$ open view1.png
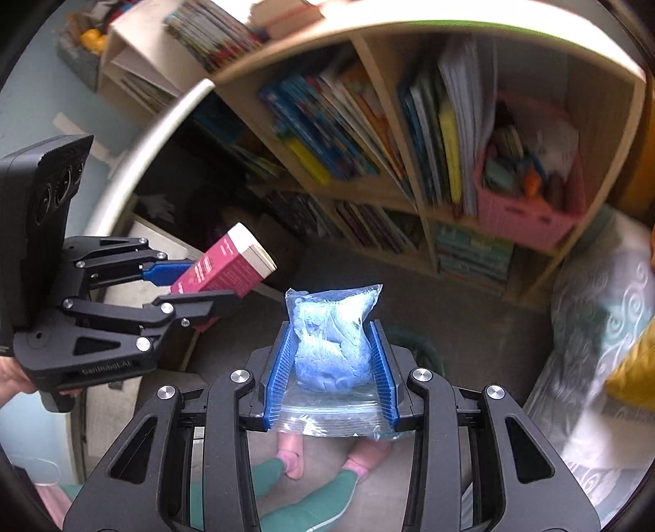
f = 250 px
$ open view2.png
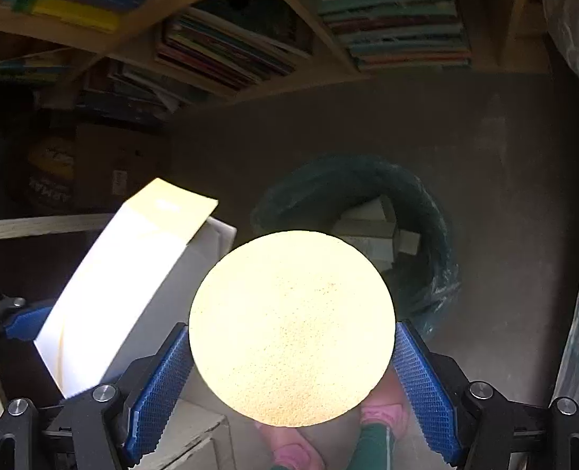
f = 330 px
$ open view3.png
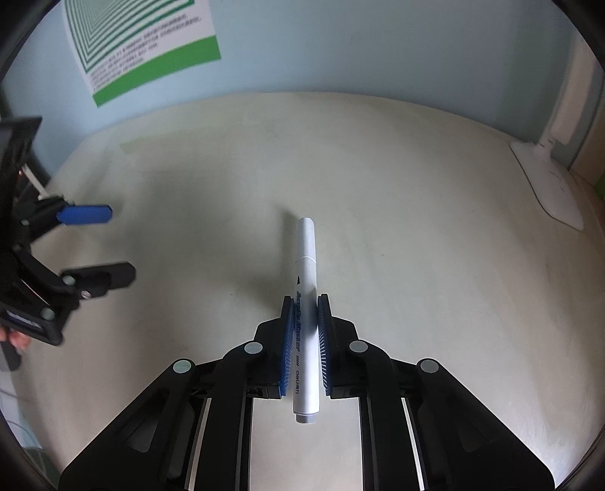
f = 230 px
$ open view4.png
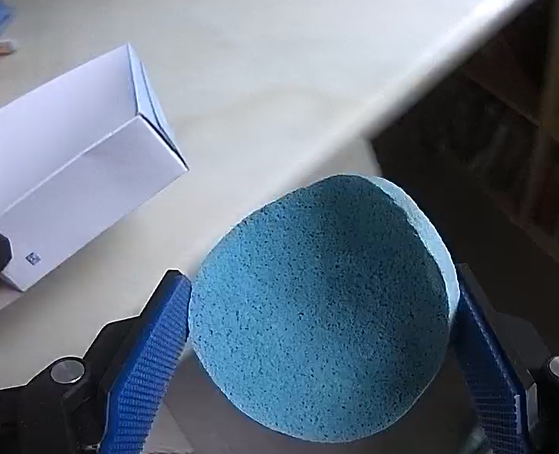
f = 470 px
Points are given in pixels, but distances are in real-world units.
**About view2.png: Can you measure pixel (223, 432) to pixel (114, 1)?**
approx 101.0 cm

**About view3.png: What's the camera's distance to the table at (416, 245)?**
I'd estimate 15.4 cm.

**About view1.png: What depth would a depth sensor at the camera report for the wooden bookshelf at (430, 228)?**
It's roughly 52.2 cm from the lens.

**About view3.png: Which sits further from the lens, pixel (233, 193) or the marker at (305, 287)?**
Pixel (233, 193) is farther.

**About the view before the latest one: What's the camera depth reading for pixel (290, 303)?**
About 11.2 cm.

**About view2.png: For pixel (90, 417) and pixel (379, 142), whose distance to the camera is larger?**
Pixel (379, 142) is farther.

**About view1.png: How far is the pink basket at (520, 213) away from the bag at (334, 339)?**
I get 34.6 cm.

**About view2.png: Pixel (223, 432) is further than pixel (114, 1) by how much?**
Pixel (223, 432) is farther by 46.7 cm.

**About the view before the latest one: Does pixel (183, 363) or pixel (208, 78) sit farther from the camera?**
That would be pixel (208, 78).

